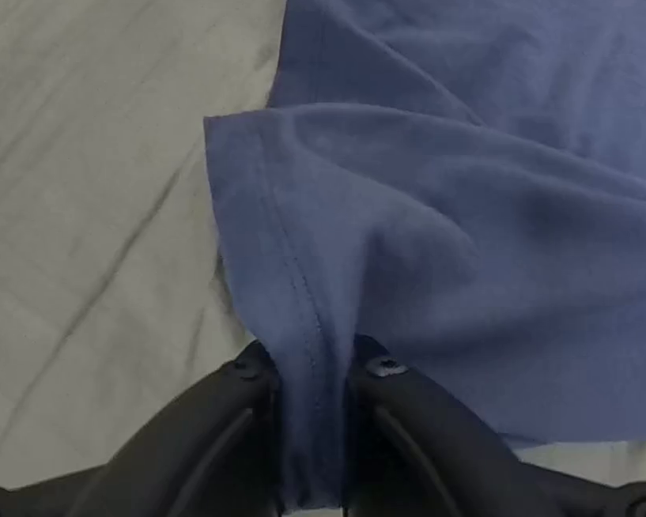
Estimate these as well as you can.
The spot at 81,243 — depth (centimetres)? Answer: 14.5 cm
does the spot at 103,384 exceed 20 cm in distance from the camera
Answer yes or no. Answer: no
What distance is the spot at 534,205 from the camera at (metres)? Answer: 0.167 m
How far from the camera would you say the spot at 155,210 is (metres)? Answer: 0.154 m
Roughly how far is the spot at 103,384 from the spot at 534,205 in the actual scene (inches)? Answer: 6.6 in
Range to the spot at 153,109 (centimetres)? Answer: 16.6 cm
